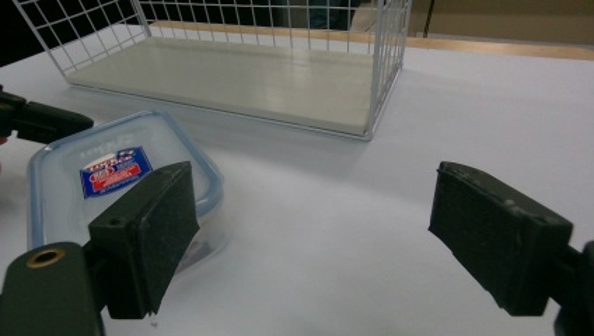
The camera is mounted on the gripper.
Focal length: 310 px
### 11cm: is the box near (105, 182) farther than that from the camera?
yes

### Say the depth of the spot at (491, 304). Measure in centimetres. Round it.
15

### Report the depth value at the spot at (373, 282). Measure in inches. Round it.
6

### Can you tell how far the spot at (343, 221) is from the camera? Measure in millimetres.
196

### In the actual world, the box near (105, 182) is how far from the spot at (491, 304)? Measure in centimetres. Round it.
21

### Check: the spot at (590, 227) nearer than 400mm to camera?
yes

